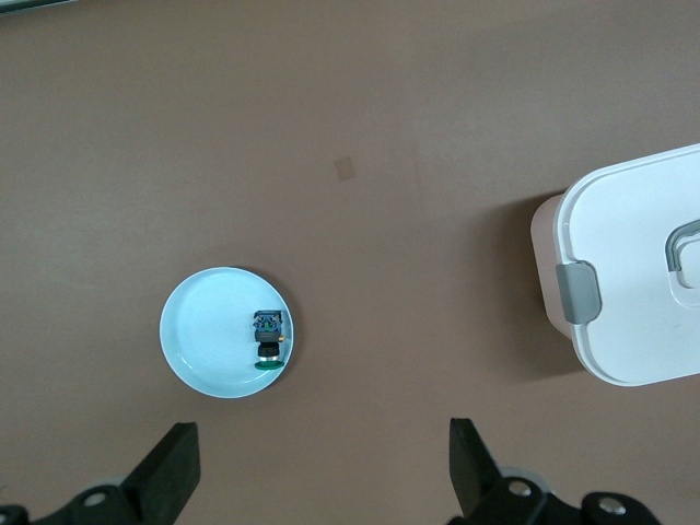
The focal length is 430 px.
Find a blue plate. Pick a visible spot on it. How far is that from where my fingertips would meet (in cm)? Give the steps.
Where the fingertips would meet: at (326, 427), depth ≈ 16.4 cm
Blue plate: at (196, 339), depth ≈ 59.7 cm
Forward = object depth - fingertip depth = 59.7 - 16.4 = 43.3 cm
Right of the fingertips ≈ -21.2 cm
Down from the fingertips ≈ 4.0 cm
Distance = √(forward² + right² + down²) = √(43.3² + (-21.2)² + 4.0²) = 48.4 cm
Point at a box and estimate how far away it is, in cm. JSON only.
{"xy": [633, 283], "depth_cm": 42.9}
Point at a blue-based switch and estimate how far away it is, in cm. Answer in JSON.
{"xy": [270, 337], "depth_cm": 56.7}
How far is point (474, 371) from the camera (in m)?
0.60
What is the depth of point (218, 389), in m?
0.59
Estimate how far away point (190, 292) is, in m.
0.59
